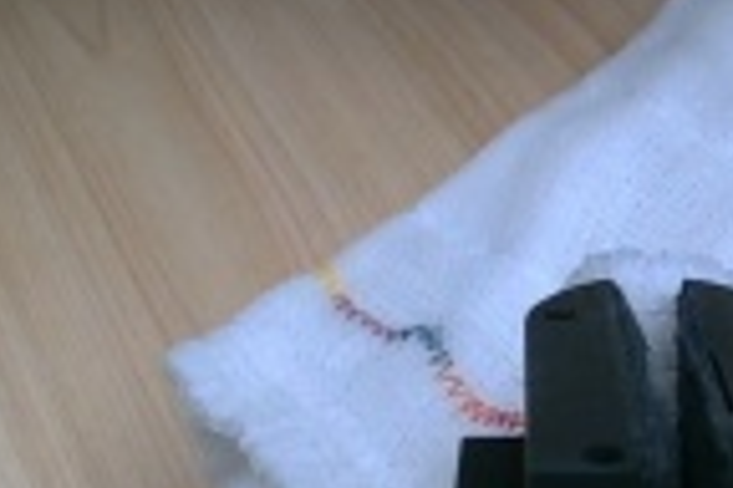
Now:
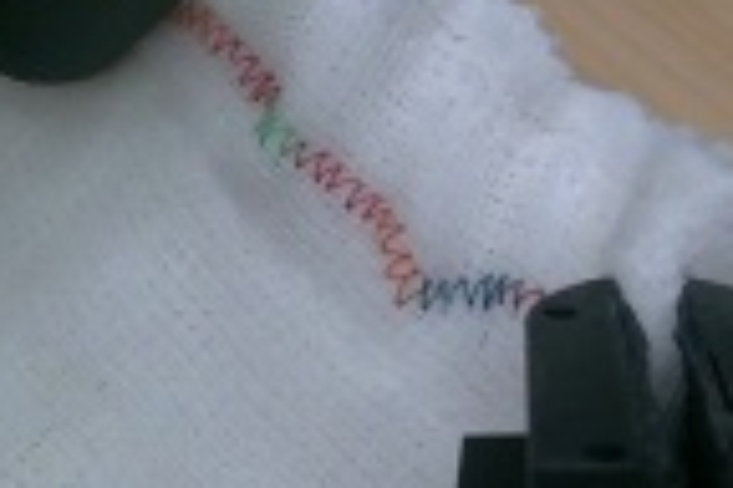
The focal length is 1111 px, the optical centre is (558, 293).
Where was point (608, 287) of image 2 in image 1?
moved
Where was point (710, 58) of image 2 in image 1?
out of view
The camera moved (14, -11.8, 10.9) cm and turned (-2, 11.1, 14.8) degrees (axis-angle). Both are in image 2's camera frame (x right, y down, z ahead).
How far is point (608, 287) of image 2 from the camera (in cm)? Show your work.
In image 1: it moved, so can't triangulate
Depth ~ 10.0 cm
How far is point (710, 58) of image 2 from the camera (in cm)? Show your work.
In image 1: out of view, so can't triangulate
Depth ~ 23.7 cm
